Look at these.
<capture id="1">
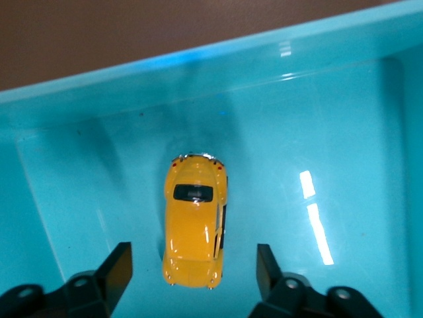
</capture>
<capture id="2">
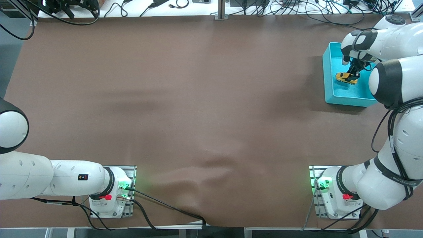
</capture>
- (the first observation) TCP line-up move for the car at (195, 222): left 0.2 centimetres; up 1.6 centimetres
